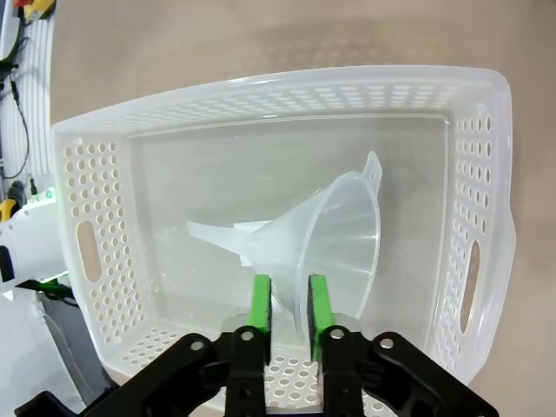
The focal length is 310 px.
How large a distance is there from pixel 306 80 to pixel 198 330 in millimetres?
246

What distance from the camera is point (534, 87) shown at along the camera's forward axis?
14.8cm

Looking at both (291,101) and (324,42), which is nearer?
(291,101)

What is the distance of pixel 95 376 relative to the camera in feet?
6.708

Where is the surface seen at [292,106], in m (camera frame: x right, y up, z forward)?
(0.007, 0.063, 0.179)

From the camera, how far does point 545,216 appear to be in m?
0.165

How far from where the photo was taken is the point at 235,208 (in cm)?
23.8

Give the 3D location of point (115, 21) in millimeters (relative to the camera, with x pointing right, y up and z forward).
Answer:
(-161, 186, 235)

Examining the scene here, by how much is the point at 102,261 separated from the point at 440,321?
0.276 meters

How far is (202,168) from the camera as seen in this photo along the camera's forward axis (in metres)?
0.239

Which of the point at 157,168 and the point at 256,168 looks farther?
the point at 157,168

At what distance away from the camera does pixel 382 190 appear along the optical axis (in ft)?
0.656

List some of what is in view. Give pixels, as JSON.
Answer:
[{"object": "clear funnel", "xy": [343, 229]}]

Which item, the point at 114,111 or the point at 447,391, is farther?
the point at 114,111

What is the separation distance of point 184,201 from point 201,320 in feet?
0.372

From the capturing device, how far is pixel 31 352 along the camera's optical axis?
5.839 feet

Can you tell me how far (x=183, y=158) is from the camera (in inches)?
9.54

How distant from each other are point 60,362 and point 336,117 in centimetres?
300.6
